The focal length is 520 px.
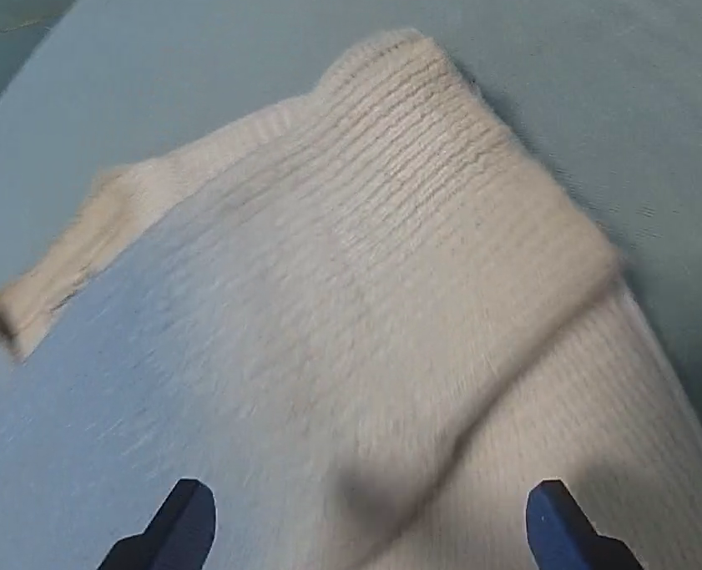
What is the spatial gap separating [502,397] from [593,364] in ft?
0.088

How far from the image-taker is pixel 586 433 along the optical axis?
0.394 feet

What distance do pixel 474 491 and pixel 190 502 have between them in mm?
77

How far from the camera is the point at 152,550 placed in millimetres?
76

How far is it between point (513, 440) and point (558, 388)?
18mm

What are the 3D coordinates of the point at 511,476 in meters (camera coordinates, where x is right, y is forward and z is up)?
(0.043, 0.126, -0.050)

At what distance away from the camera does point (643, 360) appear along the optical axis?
0.399ft

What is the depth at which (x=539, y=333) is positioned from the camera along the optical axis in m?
0.131

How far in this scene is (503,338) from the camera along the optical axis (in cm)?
13.4

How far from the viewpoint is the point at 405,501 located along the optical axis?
13.5 cm

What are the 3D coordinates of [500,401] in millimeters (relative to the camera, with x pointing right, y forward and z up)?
(40, 134, -31)

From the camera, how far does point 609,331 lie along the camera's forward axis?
0.127 m

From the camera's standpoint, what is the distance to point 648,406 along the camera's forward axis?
0.116m

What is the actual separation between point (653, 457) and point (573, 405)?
0.086 ft

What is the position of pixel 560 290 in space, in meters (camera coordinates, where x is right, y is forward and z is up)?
(0.056, 0.131, 0.000)

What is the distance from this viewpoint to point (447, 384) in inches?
5.40
